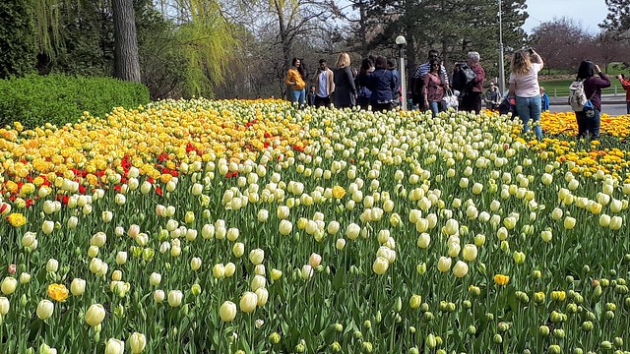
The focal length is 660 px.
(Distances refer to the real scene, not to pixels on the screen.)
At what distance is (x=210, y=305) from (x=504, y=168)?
3655 millimetres

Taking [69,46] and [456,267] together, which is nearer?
[456,267]

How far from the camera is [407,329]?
7.22 feet

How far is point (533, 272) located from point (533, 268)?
0.23 m

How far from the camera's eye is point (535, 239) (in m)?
3.32

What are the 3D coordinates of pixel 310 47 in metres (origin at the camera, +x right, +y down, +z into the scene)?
(-0.24, -6.91, 35.47)

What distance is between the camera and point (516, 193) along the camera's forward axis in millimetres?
3828

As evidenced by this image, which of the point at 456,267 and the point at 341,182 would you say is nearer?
the point at 456,267

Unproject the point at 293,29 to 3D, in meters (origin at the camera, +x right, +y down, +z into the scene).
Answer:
(-0.86, -6.01, 26.98)

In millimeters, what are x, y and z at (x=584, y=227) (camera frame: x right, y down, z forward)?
(1389, 261, 3430)

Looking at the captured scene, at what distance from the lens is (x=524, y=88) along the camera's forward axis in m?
8.40

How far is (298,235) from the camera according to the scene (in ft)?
9.83

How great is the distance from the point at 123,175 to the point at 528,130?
534 centimetres

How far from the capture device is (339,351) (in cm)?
205

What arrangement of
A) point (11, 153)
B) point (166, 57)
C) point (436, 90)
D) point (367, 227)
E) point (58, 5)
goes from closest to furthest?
point (367, 227) → point (11, 153) → point (436, 90) → point (58, 5) → point (166, 57)

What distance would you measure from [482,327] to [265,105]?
9.05 m

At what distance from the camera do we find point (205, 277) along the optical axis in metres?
2.65

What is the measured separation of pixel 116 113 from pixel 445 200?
532 cm

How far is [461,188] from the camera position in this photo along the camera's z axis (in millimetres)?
4805

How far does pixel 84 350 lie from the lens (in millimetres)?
2010

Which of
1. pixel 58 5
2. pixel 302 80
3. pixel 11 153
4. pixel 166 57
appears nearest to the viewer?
pixel 11 153

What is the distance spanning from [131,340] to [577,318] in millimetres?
1570

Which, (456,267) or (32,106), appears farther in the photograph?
(32,106)
